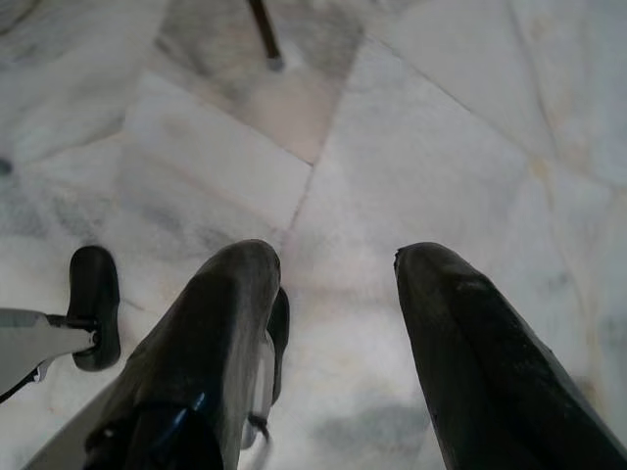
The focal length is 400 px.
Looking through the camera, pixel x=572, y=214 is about 64.5 centimetres away.
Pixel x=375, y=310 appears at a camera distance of 64.6 centimetres.
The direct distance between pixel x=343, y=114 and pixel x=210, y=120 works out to 21.2 centimetres.
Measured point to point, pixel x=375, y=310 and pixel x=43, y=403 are 56.2 centimetres apart.
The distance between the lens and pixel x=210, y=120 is 63.2 centimetres.
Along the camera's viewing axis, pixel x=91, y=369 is 61.0 centimetres out.
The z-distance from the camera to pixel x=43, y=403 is 65.0 centimetres.
